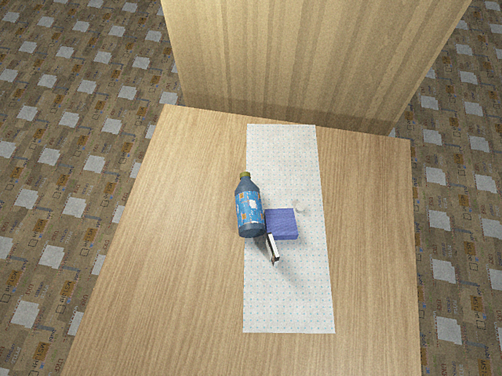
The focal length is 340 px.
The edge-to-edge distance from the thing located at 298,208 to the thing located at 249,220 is 91 millimeters.
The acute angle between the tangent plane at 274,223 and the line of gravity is 68 degrees.
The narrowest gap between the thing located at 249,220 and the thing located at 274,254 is 19 millimeters.
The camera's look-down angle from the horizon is 62 degrees.
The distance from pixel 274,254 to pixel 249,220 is 107 millimeters.
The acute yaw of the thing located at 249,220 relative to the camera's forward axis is 8 degrees.
